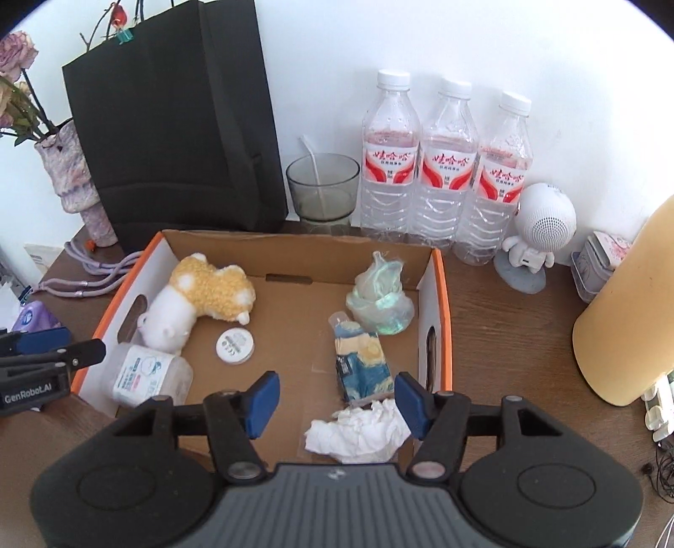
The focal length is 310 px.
- If you pull the whole white robot-shaped speaker at (539, 236) toward the centre of the photo, on which side of it are you, left or right?
A. left B. right
- A. left
- Sweeping your gaze from the left side of the picture, which of the blue-and-yellow packet at (360, 366) or the whole white robot-shaped speaker at (539, 236) would you notice later?
A. the whole white robot-shaped speaker B. the blue-and-yellow packet
- A. the whole white robot-shaped speaker
- Looking from the bottom of the picture upward, is the whole white robot-shaped speaker at (539, 236) seen earlier than the crumpled white tissue at (358, 430)?
A. no B. yes
- A. no
- Suppose a haze effect is added that grows stronger toward the top of the picture; which of the whole white robot-shaped speaker at (539, 236) or the blue-and-yellow packet at (360, 366) looks hazier?
A. the whole white robot-shaped speaker B. the blue-and-yellow packet
- A. the whole white robot-shaped speaker
